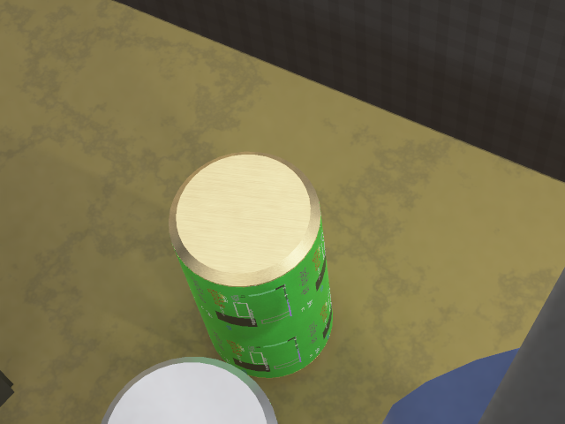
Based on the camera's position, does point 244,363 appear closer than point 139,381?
No

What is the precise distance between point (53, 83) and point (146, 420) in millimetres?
291

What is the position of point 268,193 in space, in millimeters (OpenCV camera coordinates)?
(-6, -8, 439)

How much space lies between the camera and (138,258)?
568 millimetres

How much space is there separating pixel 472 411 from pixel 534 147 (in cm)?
49.4

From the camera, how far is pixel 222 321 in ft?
1.53

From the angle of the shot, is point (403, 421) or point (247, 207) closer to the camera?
point (403, 421)

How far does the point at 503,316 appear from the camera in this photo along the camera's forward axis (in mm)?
532

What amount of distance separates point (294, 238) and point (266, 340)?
0.233ft

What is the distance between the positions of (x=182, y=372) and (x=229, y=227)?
2.51 inches

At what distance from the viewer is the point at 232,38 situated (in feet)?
2.83

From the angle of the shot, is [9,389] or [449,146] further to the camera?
[449,146]

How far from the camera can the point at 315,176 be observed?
0.58m

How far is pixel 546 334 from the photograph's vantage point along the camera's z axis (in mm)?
207

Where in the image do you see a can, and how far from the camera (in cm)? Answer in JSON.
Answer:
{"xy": [255, 261], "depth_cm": 42.4}

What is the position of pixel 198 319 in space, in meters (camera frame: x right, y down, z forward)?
(-0.045, 0.058, 0.547)

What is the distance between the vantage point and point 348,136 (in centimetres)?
59.4

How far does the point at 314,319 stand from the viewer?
48.7 centimetres
